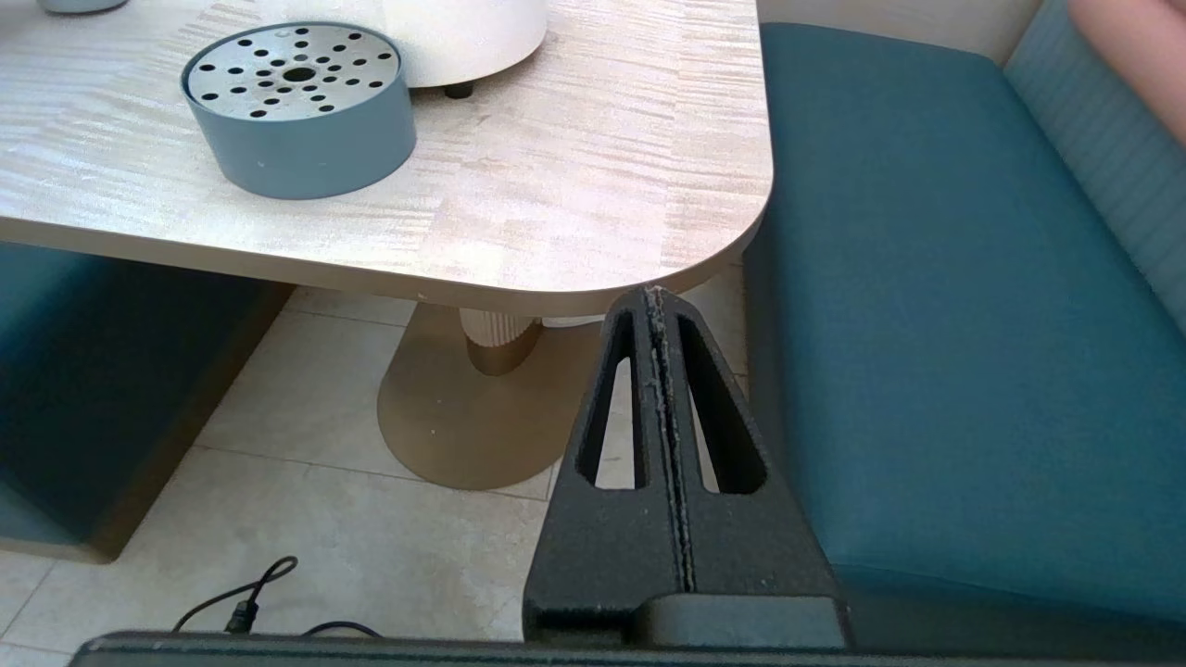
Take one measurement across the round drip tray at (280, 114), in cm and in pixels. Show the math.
True span ≈ 11.8 cm
Endpoints: (202, 130), (407, 90)
Span in the image = √((407 - 202)² + (130 - 90)²) = 209 px
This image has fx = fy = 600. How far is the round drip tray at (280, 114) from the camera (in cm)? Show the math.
Distance = focal length × true span / span in the image = 600 × 11.8 / 209 = 33.9 cm
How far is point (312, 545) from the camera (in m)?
0.86
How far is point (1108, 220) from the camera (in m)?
0.80
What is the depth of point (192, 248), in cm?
33.1
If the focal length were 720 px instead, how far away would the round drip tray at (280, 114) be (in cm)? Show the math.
Distance = focal length × true span / span in the image = 720 × 11.8 / 209 = 40.7 cm
